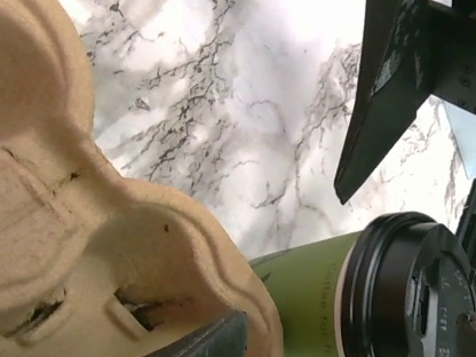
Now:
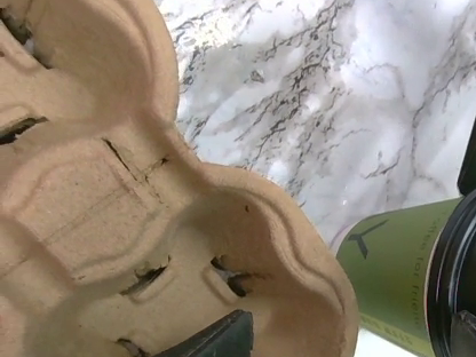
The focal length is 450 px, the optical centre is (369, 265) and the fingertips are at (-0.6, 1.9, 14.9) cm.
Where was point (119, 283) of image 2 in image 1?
[20, 316]
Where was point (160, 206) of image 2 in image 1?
[77, 223]
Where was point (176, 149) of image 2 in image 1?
[93, 162]
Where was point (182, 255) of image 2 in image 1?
[81, 288]
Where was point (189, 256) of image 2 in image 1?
[89, 289]
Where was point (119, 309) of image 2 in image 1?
[3, 355]
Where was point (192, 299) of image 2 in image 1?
[94, 337]
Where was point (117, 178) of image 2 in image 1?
[29, 190]
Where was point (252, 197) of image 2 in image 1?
[175, 214]
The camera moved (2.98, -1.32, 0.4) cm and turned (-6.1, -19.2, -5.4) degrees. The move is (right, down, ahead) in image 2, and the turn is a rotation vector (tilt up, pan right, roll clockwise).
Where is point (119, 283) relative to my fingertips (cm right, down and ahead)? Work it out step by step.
Match in image 1: (20, 316)
Lens distortion: small
Corrected for the turn = (20, 316) rotated by (6.1, 19.2, 5.4) degrees = (218, 242)
Parallax in x = 218 − 119 = 99 px
Pixels from centre = 218 − 369 = -151 px
Depth = (focal length × move right − pixels from centre × move ahead) / parallax = (450 × 2.98 − (-151) × 0.4) / 99 = (1341 − (-60.4)) / 99 = 1401.4 / 99 = 14.2 cm
Right of the camera = (x − centre x) × depth / focal length = (119 − 369) × 14.2 / 450 = -7.9 cm
Down from the camera = (y − centre y) × depth / focal length = (283 − 265) × 14.2 / 450 = 0.6 cm
Offset = (right, down, depth) − fingertips = (-7.9, 0.6, 14.2) − (-0.6, 1.9, 14.9) = (-7.3, -1.3, -0.7) cm
Would the fingertips close on that exact spot? no
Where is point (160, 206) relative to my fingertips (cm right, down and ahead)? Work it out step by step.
Match in image 1: (77, 223)
Lens distortion: small
Corrected for the turn = (77, 223) rotated by (6.1, 19.2, 5.4) degrees = (262, 165)
Parallax in x = 262 − 160 = 102 px
Pixels from centre = 262 − 369 = -107 px
Depth = (focal length × move right − pixels from centre × move ahead) / parallax = (450 × 2.98 − (-107) × 0.4) / 102 = (1341 − (-42.8)) / 102 = 1383.8 / 102 = 13.6 cm
Right of the camera = (x − centre x) × depth / focal length = (160 − 369) × 13.6 / 450 = -6.3 cm
Down from the camera = (y − centre y) × depth / focal length = (206 − 265) × 13.6 / 450 = -1.8 cm
Offset = (right, down, depth) − fingertips = (-6.3, -1.8, 13.6) − (-0.6, 1.9, 14.9) = (-5.7, -3.7, -1.3) cm
Would the fingertips close on that exact spot? no
